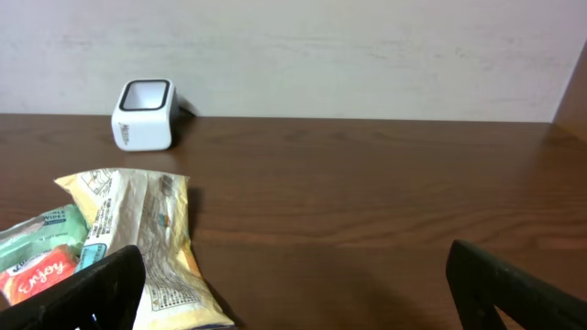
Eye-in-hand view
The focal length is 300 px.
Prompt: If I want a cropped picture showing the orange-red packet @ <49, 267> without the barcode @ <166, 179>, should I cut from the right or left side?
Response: right

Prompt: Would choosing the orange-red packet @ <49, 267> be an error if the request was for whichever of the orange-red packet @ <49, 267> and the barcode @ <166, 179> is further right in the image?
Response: yes

